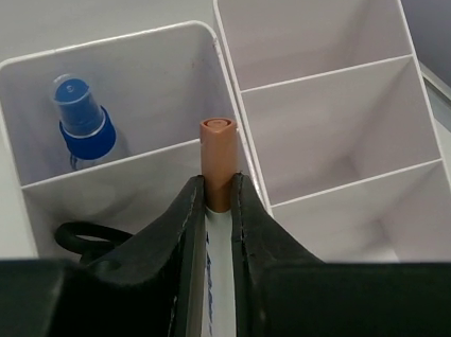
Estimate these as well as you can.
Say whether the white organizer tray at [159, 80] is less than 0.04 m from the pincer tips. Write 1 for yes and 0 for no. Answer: 0
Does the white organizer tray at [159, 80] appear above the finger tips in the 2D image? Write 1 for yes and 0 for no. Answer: 1
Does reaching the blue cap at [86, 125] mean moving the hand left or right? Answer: left
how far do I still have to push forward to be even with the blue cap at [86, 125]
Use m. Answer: about 0.036 m
